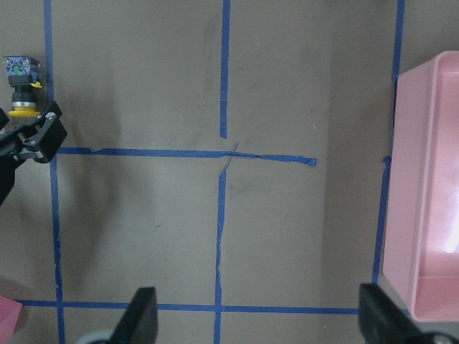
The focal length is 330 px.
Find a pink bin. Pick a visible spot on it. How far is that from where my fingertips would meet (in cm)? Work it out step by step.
Where the fingertips would meet: pixel (255, 293), depth: about 16.0 cm
Pink bin: pixel (431, 203), depth: about 48.4 cm
Ahead = object depth - fingertip depth = 48.4 - 16.0 = 32.4 cm
Right of the fingertips: about 28.0 cm
Down from the fingertips: about -1.3 cm
Total distance = sqrt(ahead^2 + right^2 + down^2) = sqrt(32.4^2 + 28.0^2 + (-1.3)^2) = 42.8 cm
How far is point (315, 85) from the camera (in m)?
0.460
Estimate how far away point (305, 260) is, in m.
0.498
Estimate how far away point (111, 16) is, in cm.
44.5
